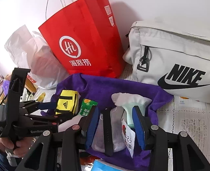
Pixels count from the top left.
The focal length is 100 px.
[request] distance from camera to the surface at <91, 136> in inches? Use a full sentence.
[reply] From where the picture was taken, the surface at <91, 136> is about 3.2 in away.
[request] How much deeper does the surface at <99, 47> sit in the image than the surface at <173, 58> in inches? Use a full sentence.
[reply] Along the depth axis, the surface at <99, 47> lies beyond the surface at <173, 58> by 2.8 in.
[request] Any idea how far the black strap at pixel <108, 128> is from the surface at <91, 136> in inches? Use a full sentence.
[reply] The vector from the black strap at pixel <108, 128> to the surface at <91, 136> has a length of 6.3 in.
[request] Need depth of the surface at <162, 85> from the camera. In inches, please. Use a full sentence.
[reply] From the lens, the surface at <162, 85> is about 8.7 in away.
[request] Tell which is farther away: the surface at <61, 37> or the surface at <178, 132>. Use a full sentence.
[reply] As for the surface at <61, 37> and the surface at <178, 132>, the farther away is the surface at <61, 37>.
[request] For the log: distance between the surface at <173, 58> and the surface at <178, 132> in inches? Use a full sentence.
[reply] The distance from the surface at <173, 58> to the surface at <178, 132> is 6.7 in.
[request] Estimate how far from the lens the black strap at pixel <108, 128> is. In inches, please. Use a full sentence.
[reply] The distance between the camera and the black strap at pixel <108, 128> comes out to 9.0 in.
